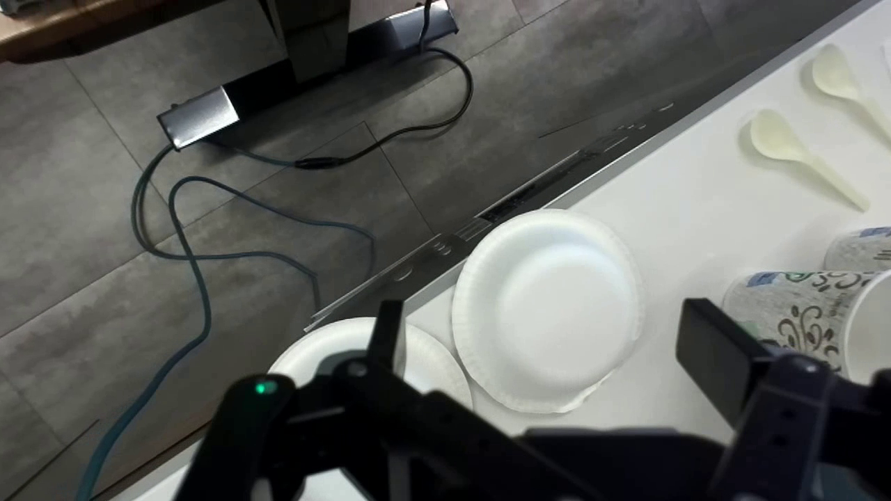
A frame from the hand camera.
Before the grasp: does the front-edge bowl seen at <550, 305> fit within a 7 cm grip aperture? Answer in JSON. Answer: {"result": false}
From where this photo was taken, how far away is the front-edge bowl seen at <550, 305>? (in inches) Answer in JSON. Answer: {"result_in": 13.5}
